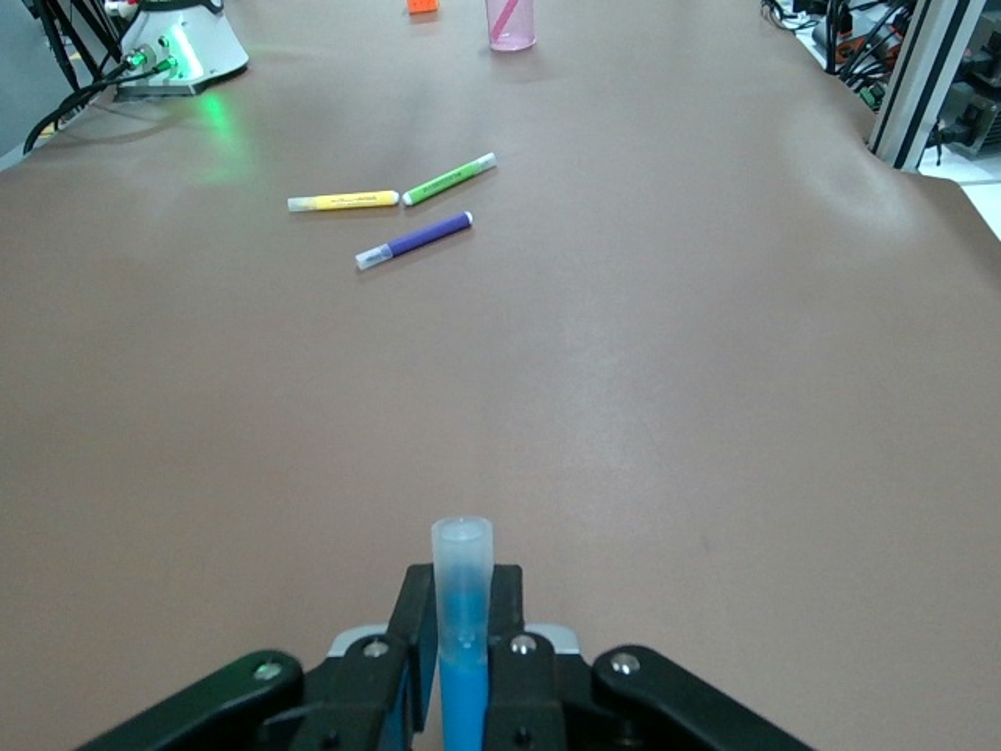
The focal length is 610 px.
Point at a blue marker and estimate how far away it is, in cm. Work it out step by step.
Position in the image: (460, 222)
Edges: (357, 263), (471, 217)
Apparent size = sqrt((471 - 357)**2 + (263 - 217)**2) = 123 px
Actual size ~ 13.0 cm
Distance = focal length * actual size / apparent size = 610 * 13.0 / 123 = 64.5 cm
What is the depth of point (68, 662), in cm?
35.5
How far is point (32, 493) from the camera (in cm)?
44.7
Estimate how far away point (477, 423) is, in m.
0.456
